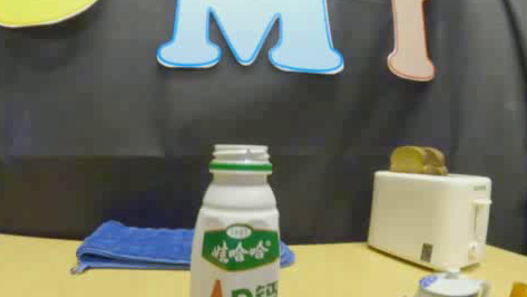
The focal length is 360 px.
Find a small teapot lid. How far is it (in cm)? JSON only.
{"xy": [448, 285], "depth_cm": 26.9}
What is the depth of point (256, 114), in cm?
67.6
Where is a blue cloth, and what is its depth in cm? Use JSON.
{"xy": [146, 249], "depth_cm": 56.2}
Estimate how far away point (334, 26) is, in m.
0.680
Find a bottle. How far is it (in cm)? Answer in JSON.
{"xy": [235, 229], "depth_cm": 21.7}
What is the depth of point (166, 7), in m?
0.651
